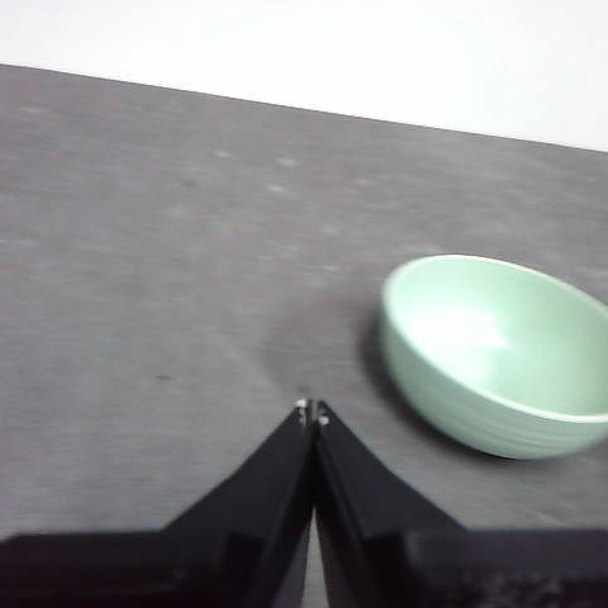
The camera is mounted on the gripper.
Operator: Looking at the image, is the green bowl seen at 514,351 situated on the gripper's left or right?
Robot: right
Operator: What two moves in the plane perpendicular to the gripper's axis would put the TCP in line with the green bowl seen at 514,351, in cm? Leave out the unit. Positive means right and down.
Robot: 12.5, 8.0
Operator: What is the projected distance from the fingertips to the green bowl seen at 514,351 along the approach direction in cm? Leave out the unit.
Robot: 20.8
